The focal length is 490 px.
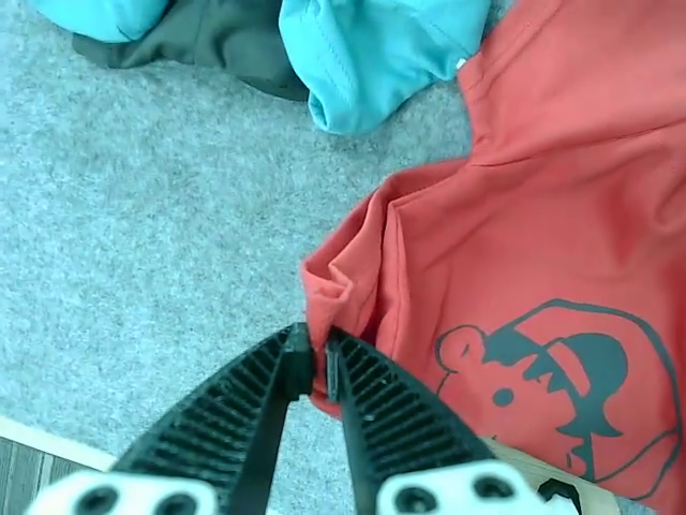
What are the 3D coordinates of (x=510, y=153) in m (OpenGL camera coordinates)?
(0.075, 0.042, -0.205)

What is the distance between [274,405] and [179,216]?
172 millimetres

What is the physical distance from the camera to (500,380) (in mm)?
225

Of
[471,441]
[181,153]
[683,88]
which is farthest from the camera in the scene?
[181,153]

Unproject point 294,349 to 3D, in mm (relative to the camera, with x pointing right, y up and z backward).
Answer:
(-9, -23, -119)

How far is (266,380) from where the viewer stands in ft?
0.36

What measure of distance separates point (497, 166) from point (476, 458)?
0.15 meters

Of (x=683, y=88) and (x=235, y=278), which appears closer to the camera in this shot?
(x=683, y=88)

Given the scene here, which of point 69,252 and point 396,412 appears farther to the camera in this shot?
point 69,252

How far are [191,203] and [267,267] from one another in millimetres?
52

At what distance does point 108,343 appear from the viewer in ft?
0.90

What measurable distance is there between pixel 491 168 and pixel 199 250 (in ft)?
0.49

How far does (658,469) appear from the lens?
0.22 meters

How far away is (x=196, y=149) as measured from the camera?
248 millimetres

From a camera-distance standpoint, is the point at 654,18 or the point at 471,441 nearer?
the point at 471,441

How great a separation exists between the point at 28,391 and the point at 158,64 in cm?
20.2

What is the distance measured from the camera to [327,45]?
0.19 metres

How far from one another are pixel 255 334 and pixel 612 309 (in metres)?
0.17

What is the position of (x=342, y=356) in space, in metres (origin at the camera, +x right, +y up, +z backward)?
(0.002, -0.025, -0.118)

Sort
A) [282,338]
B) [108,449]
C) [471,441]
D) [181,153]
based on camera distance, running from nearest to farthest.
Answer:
[471,441]
[282,338]
[181,153]
[108,449]

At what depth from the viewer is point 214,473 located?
0.265 feet

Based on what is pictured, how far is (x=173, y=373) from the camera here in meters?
0.27

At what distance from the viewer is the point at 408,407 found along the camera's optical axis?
9.6 cm
